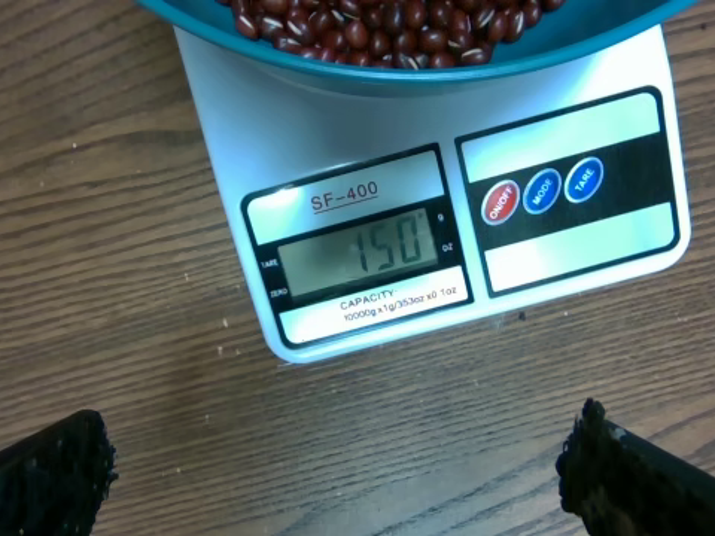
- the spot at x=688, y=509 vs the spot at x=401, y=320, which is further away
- The spot at x=401, y=320.
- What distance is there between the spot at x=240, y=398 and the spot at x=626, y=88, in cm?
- 17.4 cm.
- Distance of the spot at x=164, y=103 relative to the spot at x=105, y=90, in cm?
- 2.3 cm.
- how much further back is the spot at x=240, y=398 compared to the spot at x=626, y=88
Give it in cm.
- 2.8 cm.
